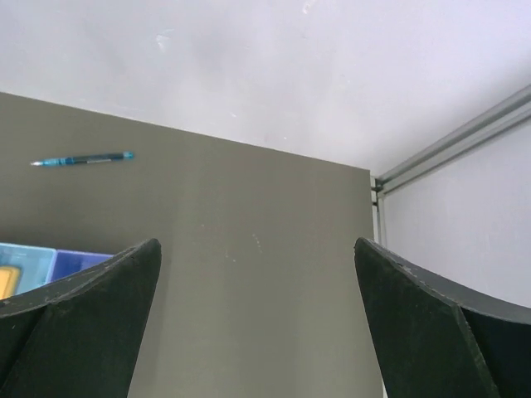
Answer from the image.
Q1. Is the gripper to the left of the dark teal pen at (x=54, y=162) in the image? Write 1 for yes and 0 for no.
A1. 0

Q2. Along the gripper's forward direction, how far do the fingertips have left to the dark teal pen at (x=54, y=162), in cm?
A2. Approx. 23.9 centimeters

